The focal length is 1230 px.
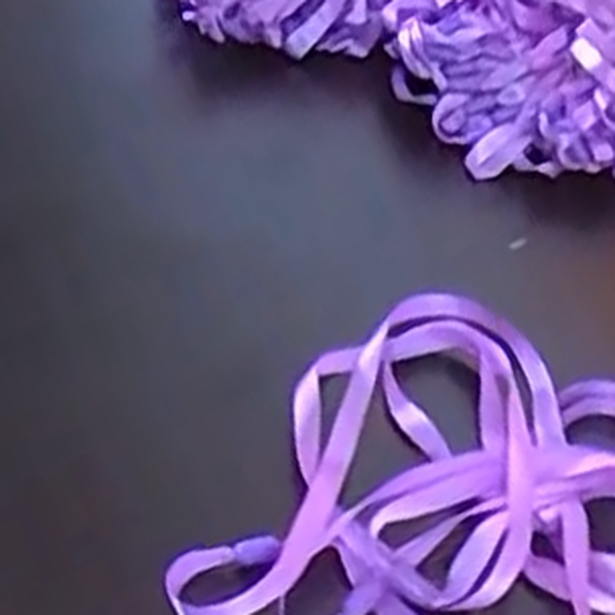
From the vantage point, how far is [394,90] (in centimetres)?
65.9

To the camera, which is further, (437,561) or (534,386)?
(534,386)

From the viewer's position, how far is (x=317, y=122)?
2.239 feet

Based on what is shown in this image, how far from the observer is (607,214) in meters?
0.632

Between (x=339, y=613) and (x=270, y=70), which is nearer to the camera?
(x=339, y=613)

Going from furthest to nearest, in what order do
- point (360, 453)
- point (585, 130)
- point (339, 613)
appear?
point (585, 130) → point (360, 453) → point (339, 613)

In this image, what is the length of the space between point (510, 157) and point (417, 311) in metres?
0.126

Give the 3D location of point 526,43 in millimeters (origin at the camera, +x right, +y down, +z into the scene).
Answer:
(113, -136, 625)

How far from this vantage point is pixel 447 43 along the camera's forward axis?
24.67 inches

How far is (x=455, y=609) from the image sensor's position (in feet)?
1.378

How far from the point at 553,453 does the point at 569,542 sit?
0.121 feet

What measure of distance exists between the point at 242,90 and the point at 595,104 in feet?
0.661

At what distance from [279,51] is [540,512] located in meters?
0.337

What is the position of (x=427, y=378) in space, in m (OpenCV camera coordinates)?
(0.050, 0.030, 0.520)

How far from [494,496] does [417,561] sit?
0.121 feet

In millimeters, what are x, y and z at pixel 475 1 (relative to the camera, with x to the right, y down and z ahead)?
(88, -161, 635)

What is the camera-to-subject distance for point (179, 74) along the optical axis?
2.297 feet

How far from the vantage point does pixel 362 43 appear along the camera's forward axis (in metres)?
0.682

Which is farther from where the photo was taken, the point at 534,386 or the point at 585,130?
the point at 585,130

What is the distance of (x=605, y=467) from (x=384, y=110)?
0.298 m

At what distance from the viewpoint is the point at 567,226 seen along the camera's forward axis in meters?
0.648

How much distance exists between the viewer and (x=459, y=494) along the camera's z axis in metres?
0.441

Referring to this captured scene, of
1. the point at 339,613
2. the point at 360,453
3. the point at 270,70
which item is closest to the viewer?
the point at 339,613
